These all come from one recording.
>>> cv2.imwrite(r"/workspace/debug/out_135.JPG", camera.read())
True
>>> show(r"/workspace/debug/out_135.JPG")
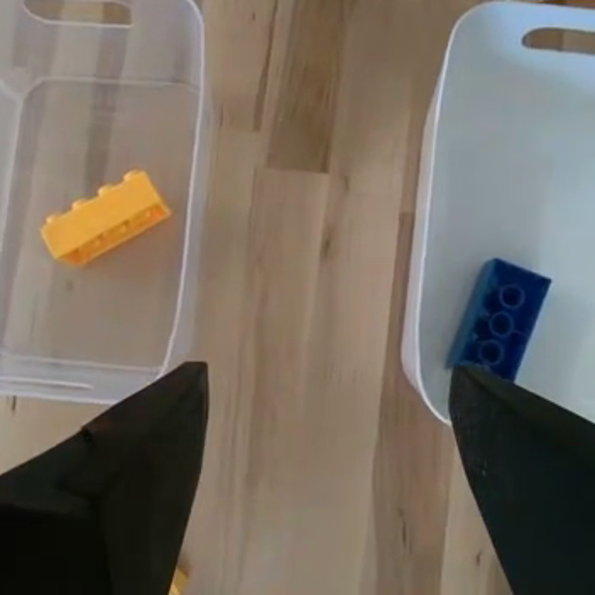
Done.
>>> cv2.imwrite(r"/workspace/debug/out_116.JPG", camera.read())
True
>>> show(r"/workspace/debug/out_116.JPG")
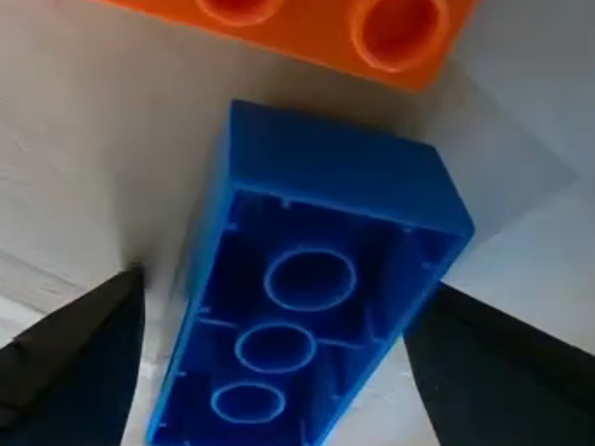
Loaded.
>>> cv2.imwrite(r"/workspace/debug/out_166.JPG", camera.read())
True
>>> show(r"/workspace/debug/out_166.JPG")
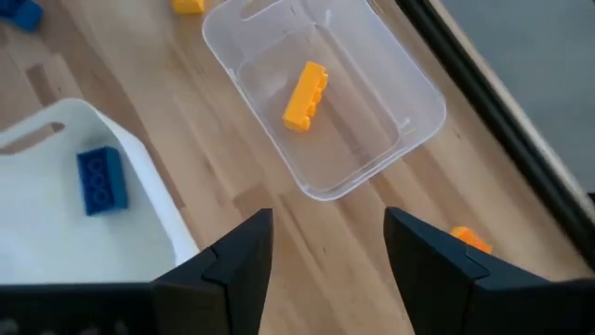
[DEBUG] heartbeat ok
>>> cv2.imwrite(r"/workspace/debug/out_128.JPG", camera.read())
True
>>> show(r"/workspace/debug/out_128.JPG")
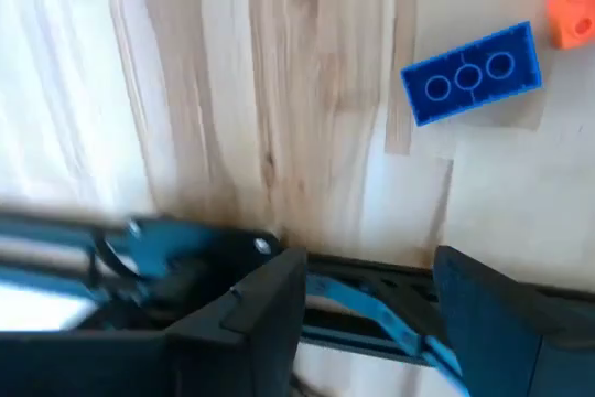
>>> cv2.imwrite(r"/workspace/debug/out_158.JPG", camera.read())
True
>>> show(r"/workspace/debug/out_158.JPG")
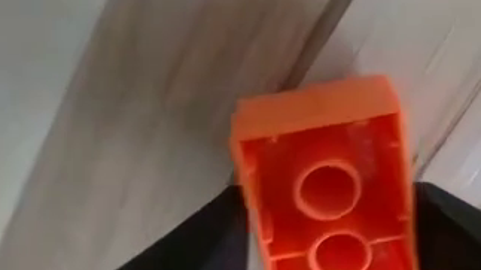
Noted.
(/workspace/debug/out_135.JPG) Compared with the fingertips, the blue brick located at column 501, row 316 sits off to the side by 0.10 m to the right.
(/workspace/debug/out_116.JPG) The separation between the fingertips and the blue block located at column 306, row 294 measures 0.03 m.
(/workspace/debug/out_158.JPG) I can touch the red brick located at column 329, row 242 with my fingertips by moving 0.00 m to the left, 0.00 m down and 0.01 m back.
